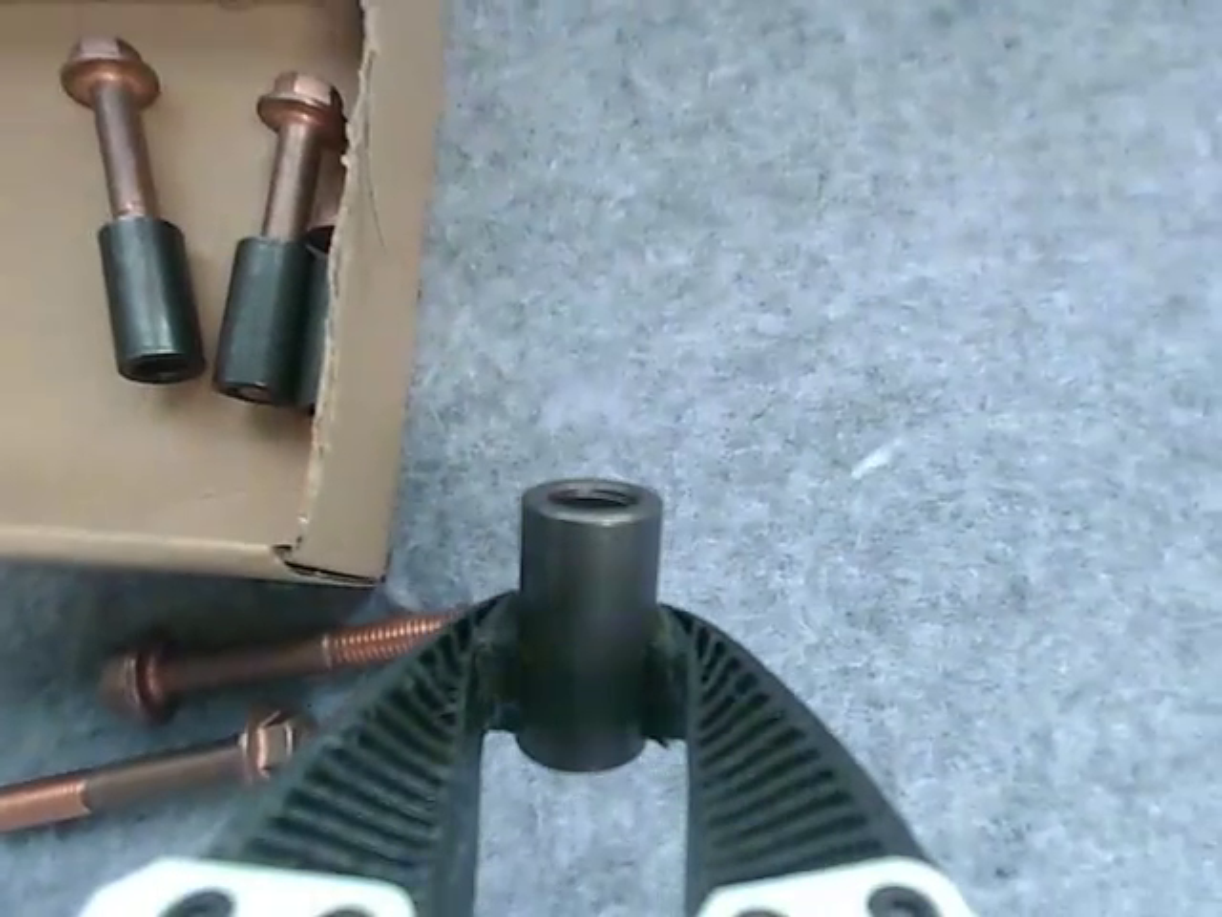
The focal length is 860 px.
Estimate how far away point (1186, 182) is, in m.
0.20
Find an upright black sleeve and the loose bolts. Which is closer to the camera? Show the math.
Upright black sleeve: at (589, 574), depth ≈ 10.6 cm
Loose bolts: at (287, 660), depth ≈ 18.1 cm
Depths: 10.6 < 18.1
Answer: upright black sleeve
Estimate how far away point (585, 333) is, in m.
0.20
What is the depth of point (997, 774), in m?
0.17
